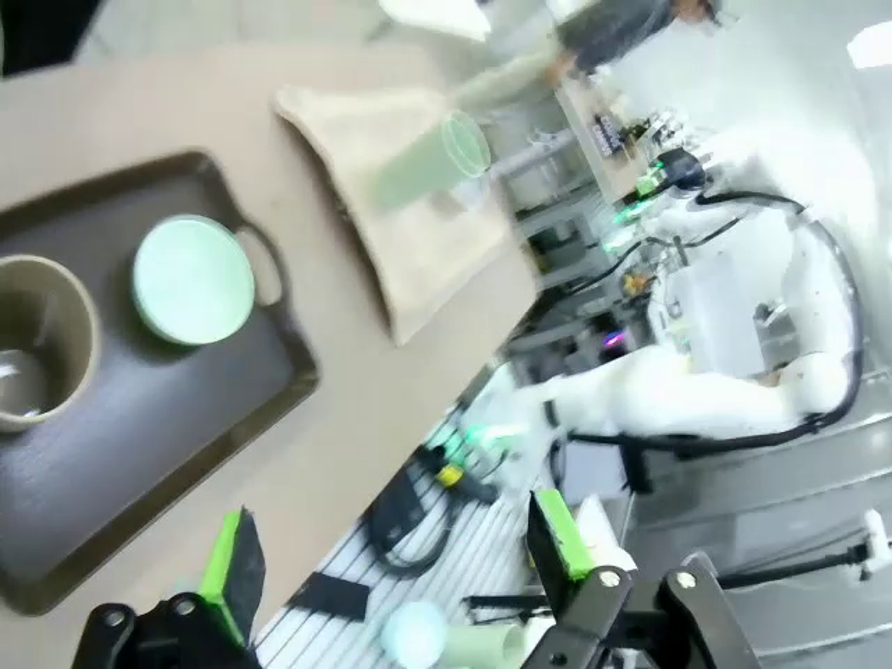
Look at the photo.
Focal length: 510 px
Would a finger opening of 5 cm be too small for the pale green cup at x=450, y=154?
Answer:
yes
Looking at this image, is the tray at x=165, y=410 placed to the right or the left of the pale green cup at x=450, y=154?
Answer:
left
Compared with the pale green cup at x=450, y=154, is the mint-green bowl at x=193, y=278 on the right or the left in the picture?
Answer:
left
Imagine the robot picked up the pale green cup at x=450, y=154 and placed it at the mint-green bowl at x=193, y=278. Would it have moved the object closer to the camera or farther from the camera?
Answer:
closer
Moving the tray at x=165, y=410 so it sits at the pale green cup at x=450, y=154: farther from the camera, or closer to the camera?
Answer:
farther
